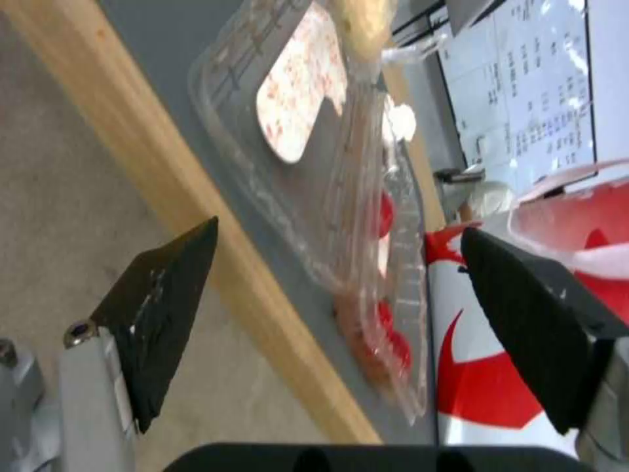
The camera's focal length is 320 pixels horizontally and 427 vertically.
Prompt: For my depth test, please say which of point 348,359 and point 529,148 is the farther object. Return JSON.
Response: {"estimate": "point 529,148"}

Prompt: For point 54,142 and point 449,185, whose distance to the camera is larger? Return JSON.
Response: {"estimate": "point 449,185"}

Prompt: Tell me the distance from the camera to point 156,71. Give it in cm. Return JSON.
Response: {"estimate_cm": 11.2}

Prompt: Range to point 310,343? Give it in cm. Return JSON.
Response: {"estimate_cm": 16.9}

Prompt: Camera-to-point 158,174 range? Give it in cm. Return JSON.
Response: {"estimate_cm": 11.6}

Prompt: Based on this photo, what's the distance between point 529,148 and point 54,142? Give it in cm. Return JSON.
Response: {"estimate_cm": 327.8}

